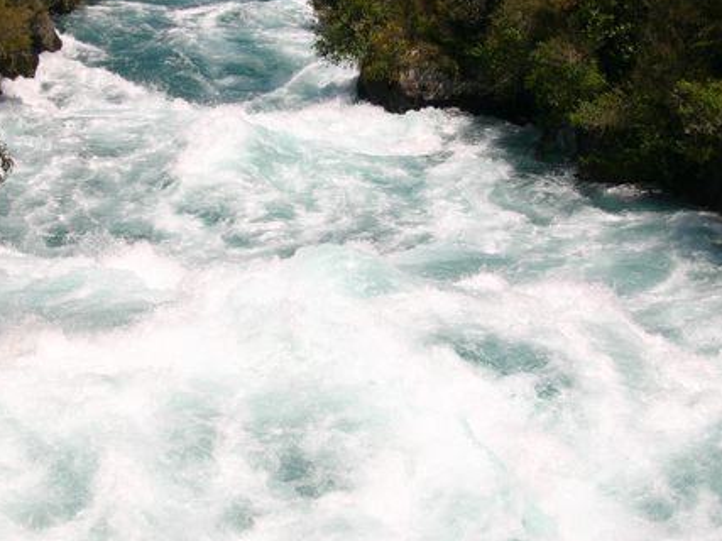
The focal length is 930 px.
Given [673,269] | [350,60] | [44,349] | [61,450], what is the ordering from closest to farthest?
1. [61,450]
2. [44,349]
3. [673,269]
4. [350,60]

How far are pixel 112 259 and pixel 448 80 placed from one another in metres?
12.9

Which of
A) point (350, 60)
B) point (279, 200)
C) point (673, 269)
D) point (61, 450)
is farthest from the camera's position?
point (350, 60)

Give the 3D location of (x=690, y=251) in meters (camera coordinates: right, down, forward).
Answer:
(6.12, -0.40, 18.21)

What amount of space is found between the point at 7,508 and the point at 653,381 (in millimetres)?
8865

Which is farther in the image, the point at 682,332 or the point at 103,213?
the point at 103,213

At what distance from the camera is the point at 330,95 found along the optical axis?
28.9 meters

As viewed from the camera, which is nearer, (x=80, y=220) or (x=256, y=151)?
(x=80, y=220)

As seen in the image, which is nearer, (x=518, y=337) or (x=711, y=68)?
(x=518, y=337)

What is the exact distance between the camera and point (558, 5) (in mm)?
22927

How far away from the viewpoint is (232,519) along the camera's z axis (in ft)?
35.9

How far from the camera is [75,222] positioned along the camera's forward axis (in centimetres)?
1955

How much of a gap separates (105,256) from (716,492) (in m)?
11.4

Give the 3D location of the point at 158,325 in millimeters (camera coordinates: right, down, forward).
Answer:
(-3248, 879, 14758)

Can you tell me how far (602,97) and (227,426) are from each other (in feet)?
41.9

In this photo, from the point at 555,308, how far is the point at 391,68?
1324 cm

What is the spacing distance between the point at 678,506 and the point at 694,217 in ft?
31.2

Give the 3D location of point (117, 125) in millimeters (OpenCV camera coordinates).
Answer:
(-7000, -4153, 26096)

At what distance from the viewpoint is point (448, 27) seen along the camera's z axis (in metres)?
27.1

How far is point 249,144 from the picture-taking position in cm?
2349

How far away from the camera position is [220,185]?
21409 millimetres

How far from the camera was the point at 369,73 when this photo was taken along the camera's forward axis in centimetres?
2756

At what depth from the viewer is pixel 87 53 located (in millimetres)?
33671
